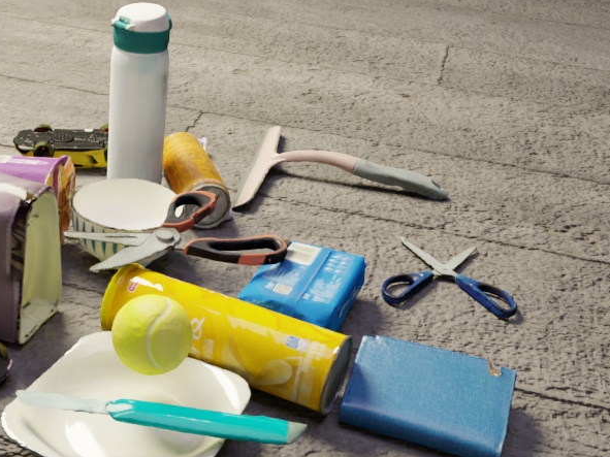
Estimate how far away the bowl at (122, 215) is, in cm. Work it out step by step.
Edges: (73, 197), (175, 197)
True size parallel to the image plane: about 10.6 cm
Size in the image = 175 - 73 = 102 px
Focal length: about 950 px
Depth = focal length * true size / size in the image = 950 * 10.6 / 102 = 98.7 cm
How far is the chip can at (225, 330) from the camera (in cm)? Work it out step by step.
Edges: (103, 295), (346, 376)
True size parallel to the image plane: about 22.3 cm
Size in the image = sqrt((346 - 103)^2 + (376 - 295)^2) = 256 px
Depth = focal length * true size / size in the image = 950 * 22.3 / 256 = 82.8 cm
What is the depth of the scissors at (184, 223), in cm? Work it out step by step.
Edges: (93, 266), (285, 257)
True size parallel to the image plane: about 18.1 cm
Size in the image = sqrt((285 - 93)^2 + (266 - 257)^2) = 192 px
Depth = focal length * true size / size in the image = 950 * 18.1 / 192 = 89.6 cm
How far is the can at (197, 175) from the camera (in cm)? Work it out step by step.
Edges: (169, 134), (219, 224)
True size parallel to the image plane: about 12.0 cm
Size in the image = sqrt((219 - 169)^2 + (224 - 134)^2) = 103 px
Depth = focal length * true size / size in the image = 950 * 12.0 / 103 = 110.7 cm
